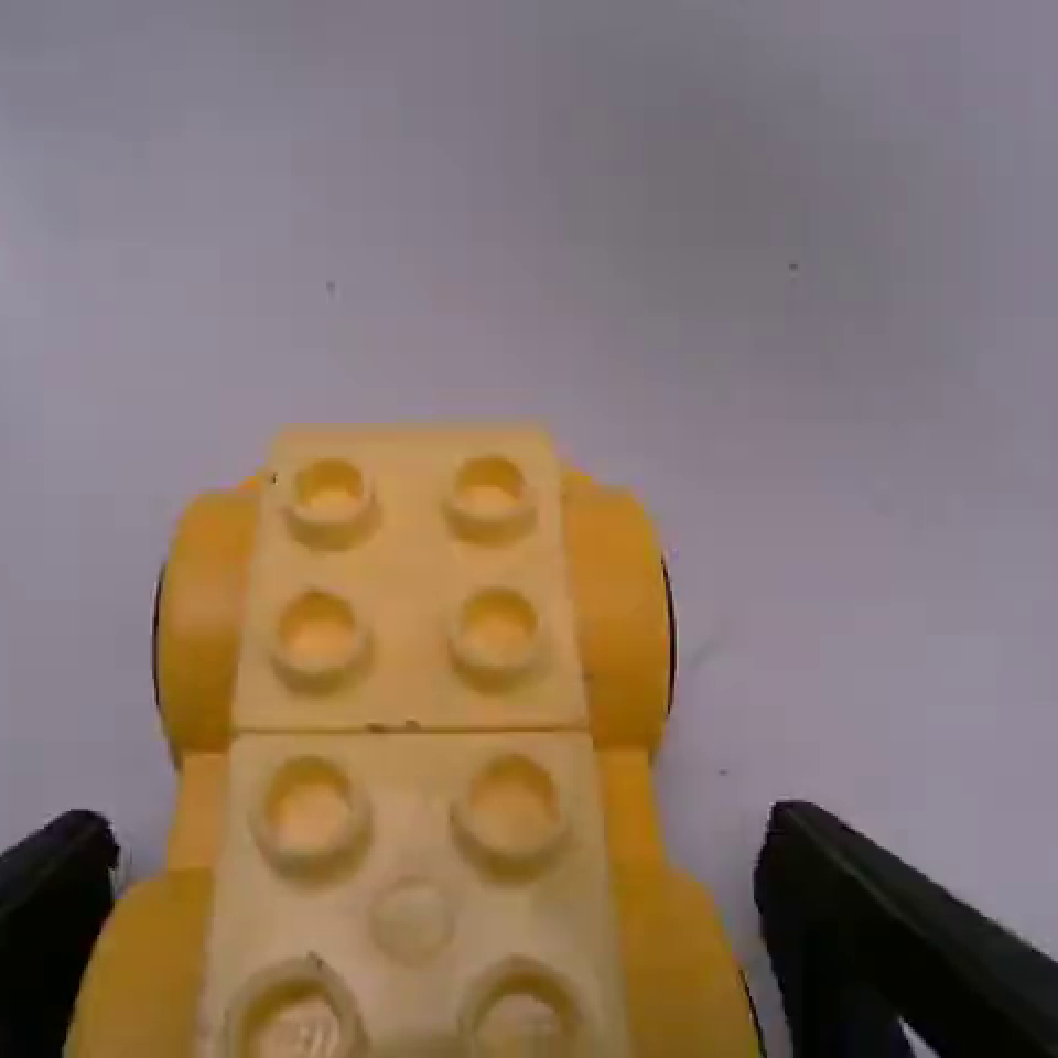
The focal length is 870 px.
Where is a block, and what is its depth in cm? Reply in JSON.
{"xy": [415, 898], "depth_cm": 6.6}
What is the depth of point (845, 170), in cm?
20.6
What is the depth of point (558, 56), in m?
0.24
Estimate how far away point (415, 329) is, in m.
0.17
